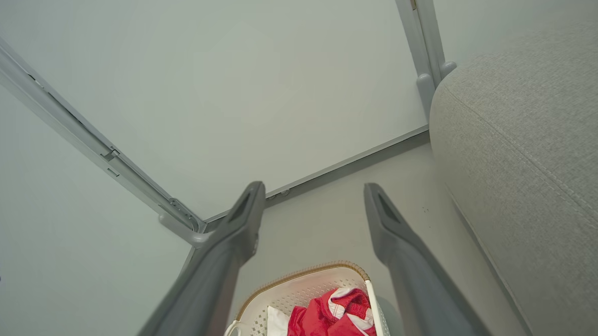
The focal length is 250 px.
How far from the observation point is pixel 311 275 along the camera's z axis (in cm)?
49.6

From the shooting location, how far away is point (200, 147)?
83.9 cm

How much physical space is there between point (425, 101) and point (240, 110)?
54.4 cm

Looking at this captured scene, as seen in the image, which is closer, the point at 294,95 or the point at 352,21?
the point at 352,21

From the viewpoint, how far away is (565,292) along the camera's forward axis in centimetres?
19.7

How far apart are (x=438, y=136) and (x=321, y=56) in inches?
15.13

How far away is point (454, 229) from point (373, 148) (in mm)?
349

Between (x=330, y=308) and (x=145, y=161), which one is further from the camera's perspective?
(x=145, y=161)

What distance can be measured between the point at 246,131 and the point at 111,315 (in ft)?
2.003

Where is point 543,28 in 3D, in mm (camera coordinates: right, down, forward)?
(352, -202, 330)

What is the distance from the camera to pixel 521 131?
25.6 cm

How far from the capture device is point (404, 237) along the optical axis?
0.079 m

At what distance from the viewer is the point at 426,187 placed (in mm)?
679

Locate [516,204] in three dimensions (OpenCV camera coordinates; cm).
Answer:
(22.6, 3.8, 24.5)

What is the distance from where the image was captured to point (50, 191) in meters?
0.612

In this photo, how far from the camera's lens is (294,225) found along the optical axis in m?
0.851

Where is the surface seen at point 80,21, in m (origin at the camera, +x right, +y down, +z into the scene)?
(-0.564, -0.381, 0.624)

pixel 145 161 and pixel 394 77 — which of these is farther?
pixel 145 161

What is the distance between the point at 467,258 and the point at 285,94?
600 millimetres

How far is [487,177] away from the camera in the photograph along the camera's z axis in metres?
0.290

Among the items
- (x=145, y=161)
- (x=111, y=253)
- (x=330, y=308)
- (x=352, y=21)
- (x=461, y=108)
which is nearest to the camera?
(x=461, y=108)

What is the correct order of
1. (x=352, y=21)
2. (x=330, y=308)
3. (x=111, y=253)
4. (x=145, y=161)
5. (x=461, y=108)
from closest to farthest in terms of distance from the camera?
1. (x=461, y=108)
2. (x=330, y=308)
3. (x=352, y=21)
4. (x=111, y=253)
5. (x=145, y=161)

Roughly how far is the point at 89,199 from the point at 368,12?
0.890 meters
